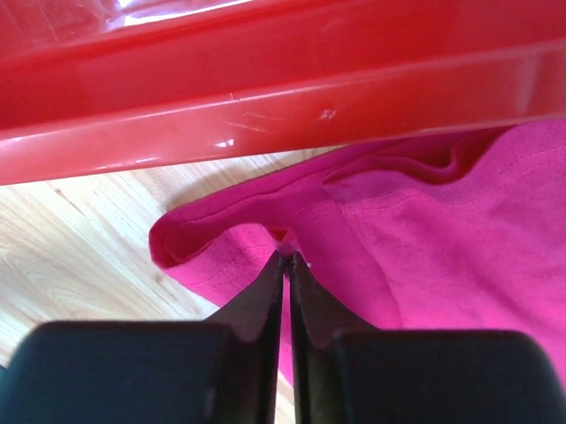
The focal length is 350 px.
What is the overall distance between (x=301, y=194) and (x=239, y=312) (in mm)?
87

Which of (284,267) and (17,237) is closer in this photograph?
(284,267)

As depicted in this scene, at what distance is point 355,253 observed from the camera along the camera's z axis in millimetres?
175

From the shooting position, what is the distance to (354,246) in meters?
0.173

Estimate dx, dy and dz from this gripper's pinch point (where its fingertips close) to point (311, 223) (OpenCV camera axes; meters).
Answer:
(0.012, -0.016, 0.018)

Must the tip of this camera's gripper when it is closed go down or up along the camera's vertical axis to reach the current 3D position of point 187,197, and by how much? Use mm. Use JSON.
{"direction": "up", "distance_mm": 29}

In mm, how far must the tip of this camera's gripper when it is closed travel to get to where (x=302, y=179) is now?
39

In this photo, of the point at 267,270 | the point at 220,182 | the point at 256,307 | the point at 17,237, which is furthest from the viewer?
the point at 17,237

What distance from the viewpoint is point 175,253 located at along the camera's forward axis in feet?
0.587

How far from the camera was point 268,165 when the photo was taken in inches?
6.32

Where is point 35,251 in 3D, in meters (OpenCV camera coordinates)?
(-0.166, 0.024, 0.223)

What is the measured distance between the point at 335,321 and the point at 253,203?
9.9 centimetres

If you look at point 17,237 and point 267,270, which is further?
point 17,237

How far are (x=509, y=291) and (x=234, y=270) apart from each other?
0.143 meters

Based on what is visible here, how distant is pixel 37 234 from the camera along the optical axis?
0.700 ft

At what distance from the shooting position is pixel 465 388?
0.030 meters

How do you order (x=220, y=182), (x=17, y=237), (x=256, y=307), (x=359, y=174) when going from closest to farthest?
1. (x=256, y=307)
2. (x=359, y=174)
3. (x=220, y=182)
4. (x=17, y=237)

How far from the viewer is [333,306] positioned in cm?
8.9

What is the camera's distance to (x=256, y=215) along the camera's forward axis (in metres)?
0.170

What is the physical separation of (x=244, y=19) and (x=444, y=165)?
95mm

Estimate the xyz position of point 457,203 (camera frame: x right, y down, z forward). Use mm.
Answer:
(73, -5, 148)

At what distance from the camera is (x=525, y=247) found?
0.519ft

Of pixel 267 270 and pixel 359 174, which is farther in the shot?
pixel 359 174

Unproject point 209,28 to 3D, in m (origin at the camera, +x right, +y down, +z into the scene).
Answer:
(-0.028, -0.064, 0.118)

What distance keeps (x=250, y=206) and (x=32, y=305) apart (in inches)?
8.56

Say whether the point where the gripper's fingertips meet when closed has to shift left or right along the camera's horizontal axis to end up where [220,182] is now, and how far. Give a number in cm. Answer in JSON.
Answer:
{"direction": "left", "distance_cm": 3.2}

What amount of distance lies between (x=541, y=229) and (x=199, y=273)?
0.159 meters
